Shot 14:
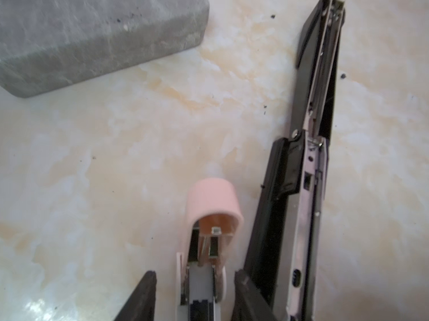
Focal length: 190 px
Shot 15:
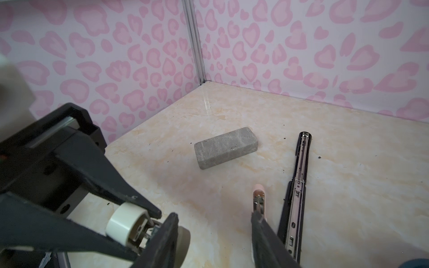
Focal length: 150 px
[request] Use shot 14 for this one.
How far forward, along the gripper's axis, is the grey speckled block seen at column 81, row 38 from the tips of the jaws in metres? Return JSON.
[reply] {"estimate_m": 0.087}
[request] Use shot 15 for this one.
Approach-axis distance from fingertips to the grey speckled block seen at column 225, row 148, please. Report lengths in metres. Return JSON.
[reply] {"estimate_m": 0.258}
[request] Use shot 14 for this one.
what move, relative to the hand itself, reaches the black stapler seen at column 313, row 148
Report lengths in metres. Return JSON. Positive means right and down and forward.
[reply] {"right_m": 0.084, "down_m": -0.041, "forward_m": 0.063}
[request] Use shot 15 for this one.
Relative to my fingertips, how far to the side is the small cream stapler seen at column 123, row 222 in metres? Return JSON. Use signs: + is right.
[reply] {"right_m": -0.055}
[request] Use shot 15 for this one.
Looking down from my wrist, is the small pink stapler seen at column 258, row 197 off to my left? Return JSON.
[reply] {"estimate": false}
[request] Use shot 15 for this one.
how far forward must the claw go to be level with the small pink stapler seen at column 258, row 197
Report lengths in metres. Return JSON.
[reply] {"estimate_m": 0.115}
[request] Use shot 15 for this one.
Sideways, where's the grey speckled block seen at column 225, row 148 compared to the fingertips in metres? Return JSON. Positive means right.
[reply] {"right_m": 0.034}
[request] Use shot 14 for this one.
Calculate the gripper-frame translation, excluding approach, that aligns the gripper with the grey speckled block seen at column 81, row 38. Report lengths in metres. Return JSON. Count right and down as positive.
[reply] {"right_m": -0.071, "down_m": -0.103}
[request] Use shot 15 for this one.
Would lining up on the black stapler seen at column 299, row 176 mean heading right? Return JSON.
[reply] {"estimate": true}
